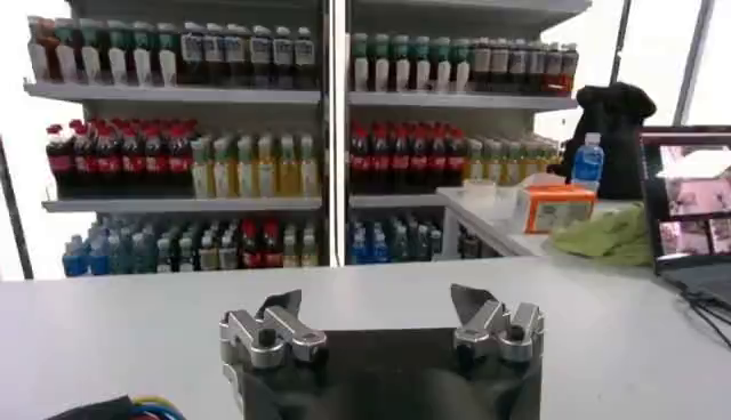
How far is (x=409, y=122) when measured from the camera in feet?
5.260

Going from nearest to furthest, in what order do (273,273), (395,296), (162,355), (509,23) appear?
(162,355), (395,296), (273,273), (509,23)

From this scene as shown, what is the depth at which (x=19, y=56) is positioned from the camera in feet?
5.359

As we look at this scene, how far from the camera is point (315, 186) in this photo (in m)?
1.336

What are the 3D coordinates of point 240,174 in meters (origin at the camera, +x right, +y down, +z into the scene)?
(-0.443, -0.146, 1.290)

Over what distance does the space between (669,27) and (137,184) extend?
2659 millimetres

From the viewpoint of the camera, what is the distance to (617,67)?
4.240 ft

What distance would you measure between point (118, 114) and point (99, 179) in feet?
1.292

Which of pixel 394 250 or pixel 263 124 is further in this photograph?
pixel 263 124

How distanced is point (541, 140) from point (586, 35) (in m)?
0.759

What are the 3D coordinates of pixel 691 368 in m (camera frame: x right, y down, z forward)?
(0.339, 0.159, 0.394)

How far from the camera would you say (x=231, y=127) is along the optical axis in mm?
1571

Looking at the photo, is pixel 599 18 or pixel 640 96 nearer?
pixel 640 96

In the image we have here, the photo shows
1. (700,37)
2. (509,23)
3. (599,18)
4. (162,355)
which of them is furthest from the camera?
(700,37)

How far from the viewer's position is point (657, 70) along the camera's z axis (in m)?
2.062

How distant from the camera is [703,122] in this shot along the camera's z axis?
7.103ft

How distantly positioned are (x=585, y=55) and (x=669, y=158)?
1.503m

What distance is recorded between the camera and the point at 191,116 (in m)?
1.522

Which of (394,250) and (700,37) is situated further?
(700,37)

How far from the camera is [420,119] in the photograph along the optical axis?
165.9cm

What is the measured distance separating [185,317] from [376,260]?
0.985m

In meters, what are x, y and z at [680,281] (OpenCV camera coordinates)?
(0.473, 0.099, 0.570)

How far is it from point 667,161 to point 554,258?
0.246 metres
